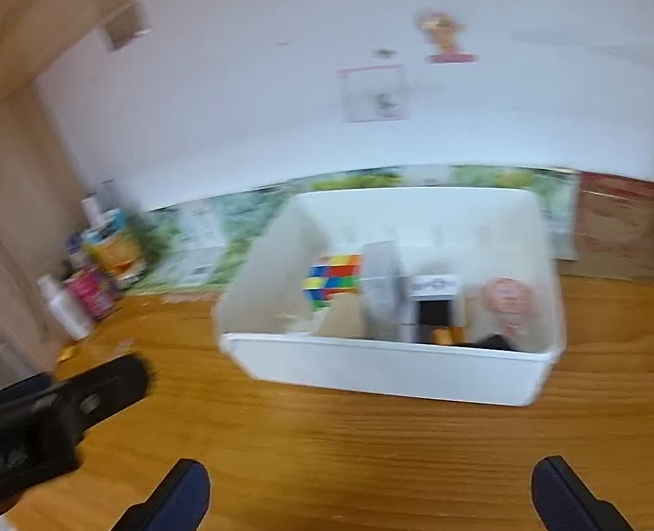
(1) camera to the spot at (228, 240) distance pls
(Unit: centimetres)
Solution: The spot at (228, 240) lies at roughly 62.7 cm from the camera.
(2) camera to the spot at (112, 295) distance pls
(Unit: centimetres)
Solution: The spot at (112, 295) lies at roughly 61.4 cm from the camera.
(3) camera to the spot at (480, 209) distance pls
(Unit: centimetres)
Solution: The spot at (480, 209) lies at roughly 43.3 cm from the camera.
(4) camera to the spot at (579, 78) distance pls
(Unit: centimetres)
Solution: The spot at (579, 78) lies at roughly 32.0 cm from the camera.
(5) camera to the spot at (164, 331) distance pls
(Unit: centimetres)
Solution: The spot at (164, 331) lies at roughly 51.5 cm from the camera.
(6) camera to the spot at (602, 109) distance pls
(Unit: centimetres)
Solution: The spot at (602, 109) lies at roughly 33.0 cm from the camera.
